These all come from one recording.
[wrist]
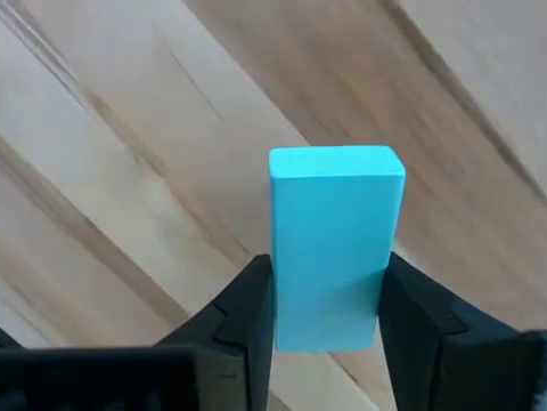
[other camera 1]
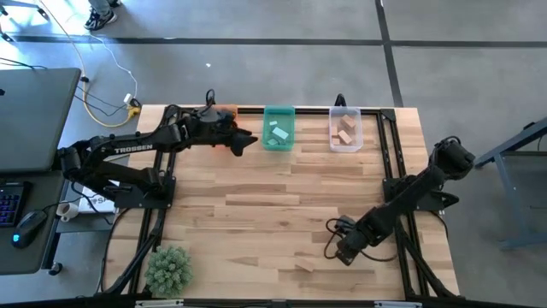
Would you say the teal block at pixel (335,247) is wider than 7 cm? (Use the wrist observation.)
No
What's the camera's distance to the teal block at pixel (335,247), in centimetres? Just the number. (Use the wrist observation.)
8.8
